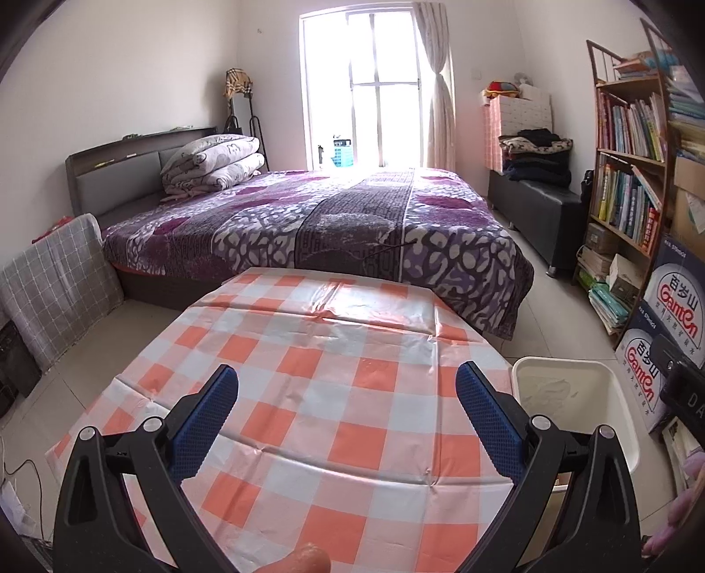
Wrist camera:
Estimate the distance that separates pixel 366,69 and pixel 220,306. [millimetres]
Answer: About 2610 millimetres.
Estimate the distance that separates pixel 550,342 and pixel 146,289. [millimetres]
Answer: About 1607 millimetres.
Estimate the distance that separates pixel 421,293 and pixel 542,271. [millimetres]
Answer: About 1015 millimetres.
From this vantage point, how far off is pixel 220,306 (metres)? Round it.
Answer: About 0.51 metres.
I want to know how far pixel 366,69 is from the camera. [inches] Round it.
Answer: About 76 inches.
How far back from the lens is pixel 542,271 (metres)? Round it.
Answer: About 1.11 metres.
